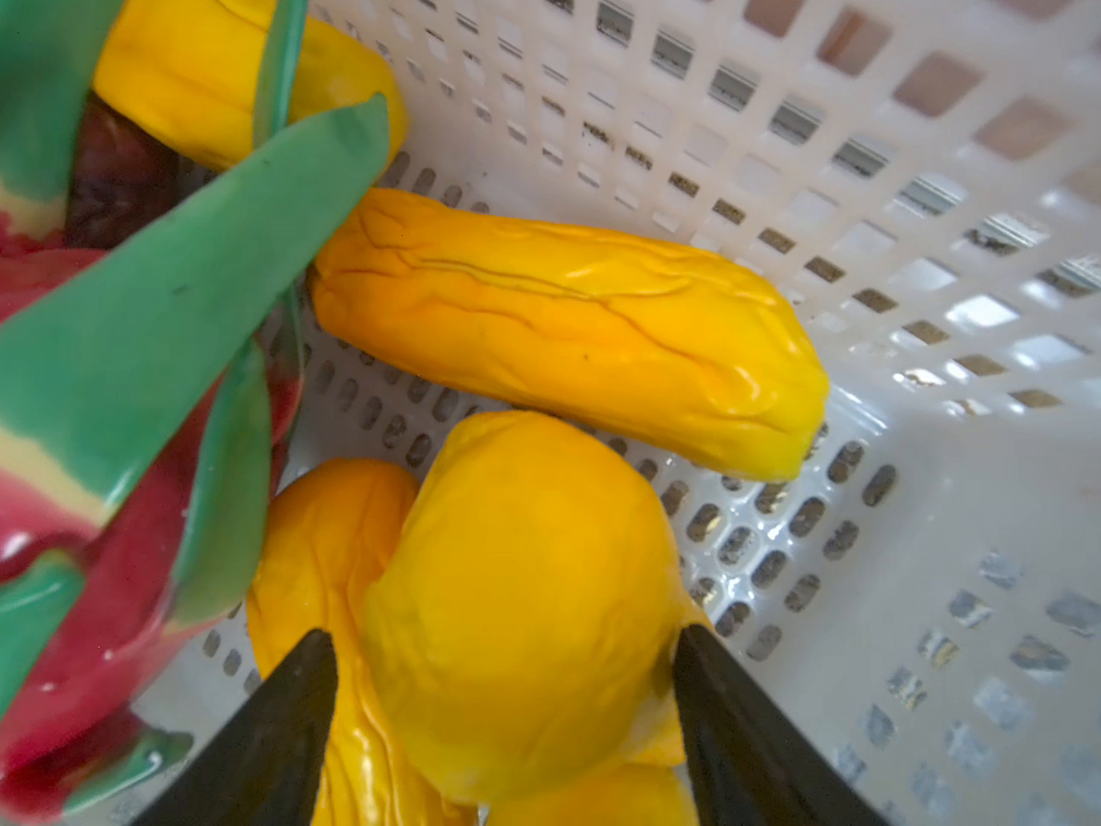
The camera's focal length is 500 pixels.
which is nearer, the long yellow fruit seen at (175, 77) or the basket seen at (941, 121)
the basket
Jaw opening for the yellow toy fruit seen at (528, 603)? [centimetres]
6.0 centimetres
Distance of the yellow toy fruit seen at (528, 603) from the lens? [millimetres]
85 millimetres
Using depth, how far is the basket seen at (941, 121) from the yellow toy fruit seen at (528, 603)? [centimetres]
8.8 centimetres
